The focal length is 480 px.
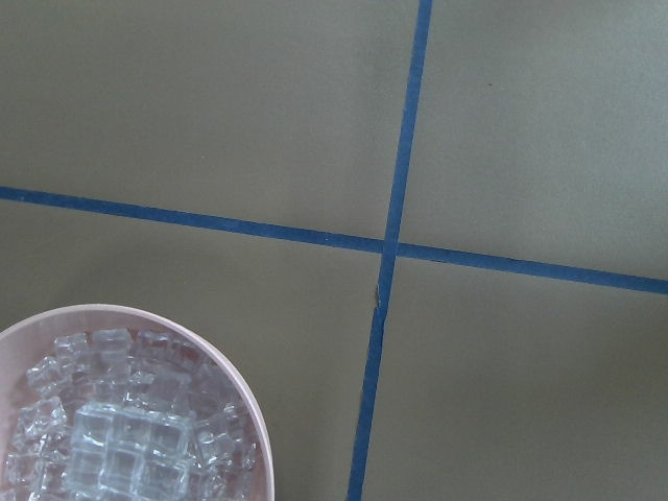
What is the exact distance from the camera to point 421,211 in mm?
361

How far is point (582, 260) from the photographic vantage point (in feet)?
1.152

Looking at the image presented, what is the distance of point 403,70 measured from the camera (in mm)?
373

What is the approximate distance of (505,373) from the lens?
0.346 meters

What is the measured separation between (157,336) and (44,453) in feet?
0.336

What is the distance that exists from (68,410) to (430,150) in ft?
1.012

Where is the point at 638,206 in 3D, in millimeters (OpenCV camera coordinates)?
(222, -31, 353)

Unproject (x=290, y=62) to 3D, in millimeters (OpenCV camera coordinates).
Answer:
(-35, -147, 379)

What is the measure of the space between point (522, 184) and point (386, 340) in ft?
0.505

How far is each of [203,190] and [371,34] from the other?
17.9 cm

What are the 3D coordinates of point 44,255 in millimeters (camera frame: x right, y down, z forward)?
(-226, 5, 374)

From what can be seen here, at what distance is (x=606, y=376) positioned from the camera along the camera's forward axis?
0.342 meters

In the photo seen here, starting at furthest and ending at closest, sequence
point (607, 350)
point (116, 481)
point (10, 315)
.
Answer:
1. point (10, 315)
2. point (607, 350)
3. point (116, 481)

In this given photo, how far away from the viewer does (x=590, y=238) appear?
352mm

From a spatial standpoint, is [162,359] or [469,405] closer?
[162,359]

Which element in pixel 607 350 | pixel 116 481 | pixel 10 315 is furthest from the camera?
pixel 10 315

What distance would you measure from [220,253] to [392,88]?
0.183 metres

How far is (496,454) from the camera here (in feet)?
1.117

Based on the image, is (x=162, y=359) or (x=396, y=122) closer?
(x=162, y=359)

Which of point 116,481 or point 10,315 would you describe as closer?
point 116,481

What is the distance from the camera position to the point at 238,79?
0.380m

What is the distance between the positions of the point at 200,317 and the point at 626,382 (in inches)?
12.24

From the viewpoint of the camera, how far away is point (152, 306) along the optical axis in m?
0.365
